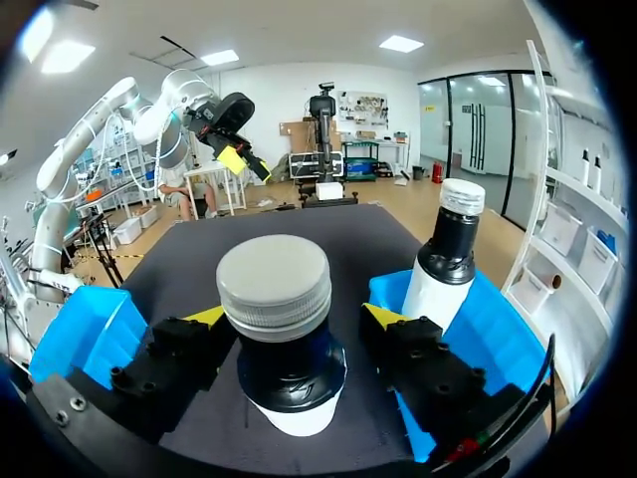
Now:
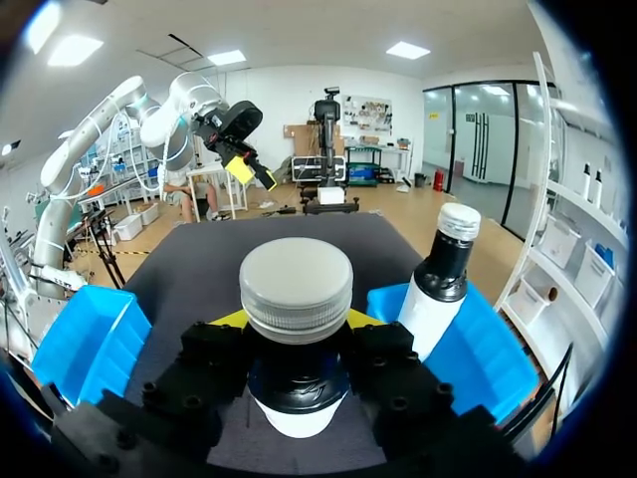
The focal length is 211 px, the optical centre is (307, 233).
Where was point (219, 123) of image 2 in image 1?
[211, 116]
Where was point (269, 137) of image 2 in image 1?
[265, 136]
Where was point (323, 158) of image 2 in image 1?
[321, 154]
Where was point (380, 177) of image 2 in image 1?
[378, 171]
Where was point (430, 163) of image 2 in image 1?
[428, 156]
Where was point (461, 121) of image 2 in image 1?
[457, 113]
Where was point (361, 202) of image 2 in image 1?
[360, 196]
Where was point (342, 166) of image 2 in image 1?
[340, 162]
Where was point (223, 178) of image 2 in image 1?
[220, 178]
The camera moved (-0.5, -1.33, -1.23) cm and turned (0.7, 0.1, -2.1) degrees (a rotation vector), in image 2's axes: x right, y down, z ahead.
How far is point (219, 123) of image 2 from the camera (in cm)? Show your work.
Match in image 1: (211, 116)
Lens distortion: too large to triangulate
Depth by eye ~ 31.8 cm
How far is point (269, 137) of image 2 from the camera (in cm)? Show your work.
Match in image 1: (265, 136)
Lens distortion: too large to triangulate
Depth by eye ~ 392.1 cm
